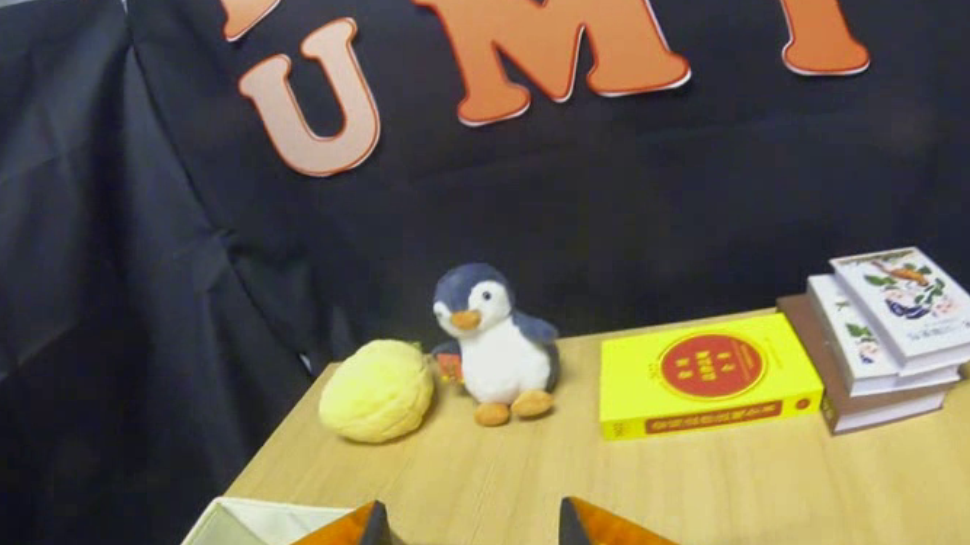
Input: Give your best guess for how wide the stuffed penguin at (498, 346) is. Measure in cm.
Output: Measured across, the stuffed penguin at (498, 346) comes to 12.7 centimetres.
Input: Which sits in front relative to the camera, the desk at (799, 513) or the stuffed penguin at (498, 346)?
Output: Of the desk at (799, 513) and the stuffed penguin at (498, 346), the shallower in depth is the desk.
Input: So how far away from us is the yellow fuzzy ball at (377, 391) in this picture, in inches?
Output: The yellow fuzzy ball at (377, 391) has a depth from the camera of 24.1 inches.
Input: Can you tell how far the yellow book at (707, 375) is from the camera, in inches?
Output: Seen from the camera, the yellow book at (707, 375) lies at a depth of 20.2 inches.
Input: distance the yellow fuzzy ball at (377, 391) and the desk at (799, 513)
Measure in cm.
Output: The yellow fuzzy ball at (377, 391) and the desk at (799, 513) sit about 52.5 centimetres from each other.
